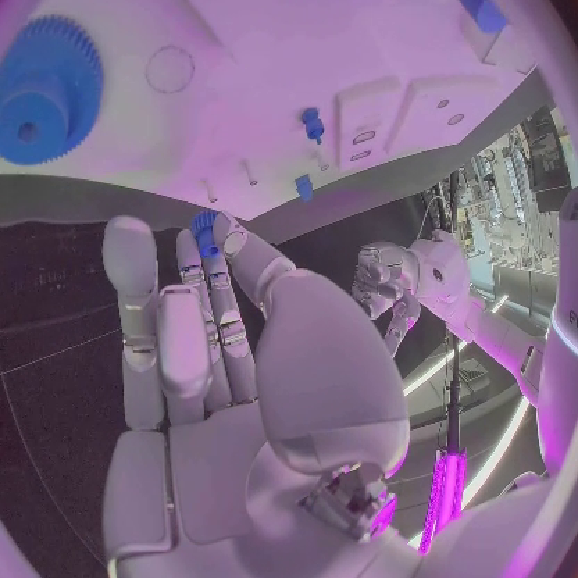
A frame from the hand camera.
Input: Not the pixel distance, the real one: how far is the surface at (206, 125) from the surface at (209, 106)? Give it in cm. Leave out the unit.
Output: 1.5
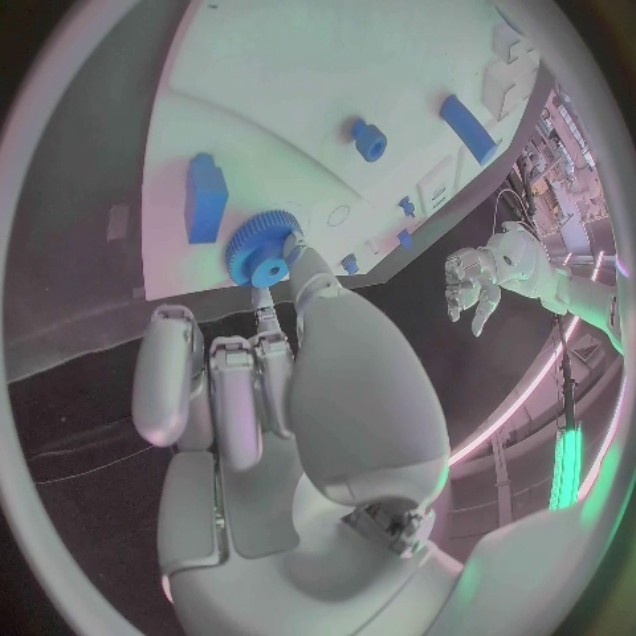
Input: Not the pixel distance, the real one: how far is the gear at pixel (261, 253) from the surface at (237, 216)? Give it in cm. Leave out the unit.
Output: 2.5
